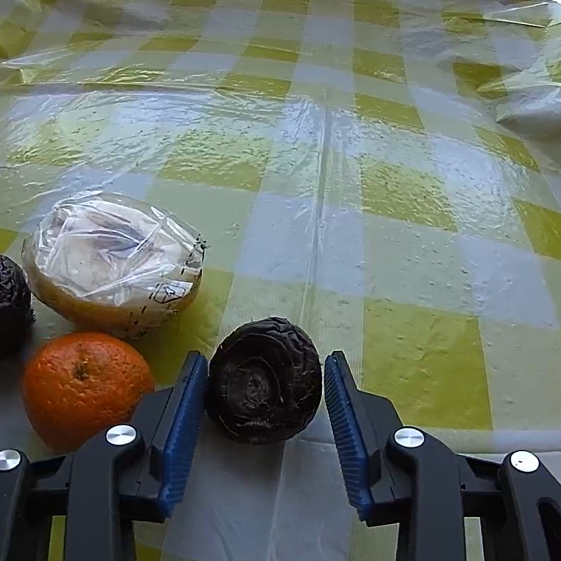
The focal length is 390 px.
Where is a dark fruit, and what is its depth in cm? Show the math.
Pixel: (262, 394)
Endpoints: (254, 443), (275, 317)
Span in pixels = sqrt((275 - 254)**2 + (443 - 317)**2) = 128 px
Real span ~ 3.9 cm
Depth = focal length * real span / span in pixels = 390 * 3.9 / 128 = 11.9 cm
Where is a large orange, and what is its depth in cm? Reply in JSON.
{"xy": [83, 383], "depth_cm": 9.3}
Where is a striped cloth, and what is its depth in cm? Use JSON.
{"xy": [416, 161], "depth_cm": 24.2}
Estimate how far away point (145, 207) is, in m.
0.14
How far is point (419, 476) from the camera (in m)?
0.06
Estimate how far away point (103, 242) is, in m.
0.12
